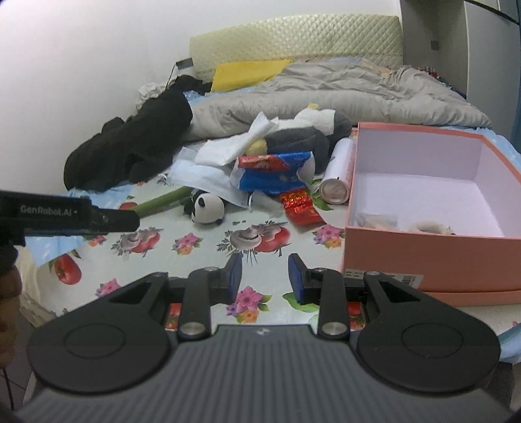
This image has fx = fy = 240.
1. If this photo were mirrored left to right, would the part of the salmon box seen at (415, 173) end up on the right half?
no
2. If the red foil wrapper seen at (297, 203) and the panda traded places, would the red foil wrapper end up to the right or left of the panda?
left
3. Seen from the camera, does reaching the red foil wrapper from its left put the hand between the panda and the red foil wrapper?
yes
